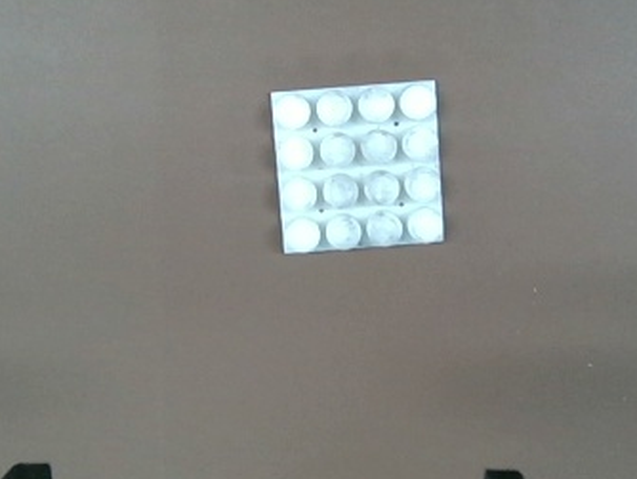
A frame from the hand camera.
**How far does pixel (107, 172) lie from the point of view of this shot in cm?**
58.2

**How far does pixel (374, 84) lie from the point of view of this shot in cm?**
57.1

**How far does pixel (613, 405) lie from the point of view of this shot in cm?**
61.0

**How far does pixel (315, 235) lie from the point of view of this shot in cm?**
58.5

**How far does pixel (235, 79) lie from the point of view of this shot in cm?**
57.1

**How far does pixel (388, 464) lie from the point of view of this shot in cm?**
61.8

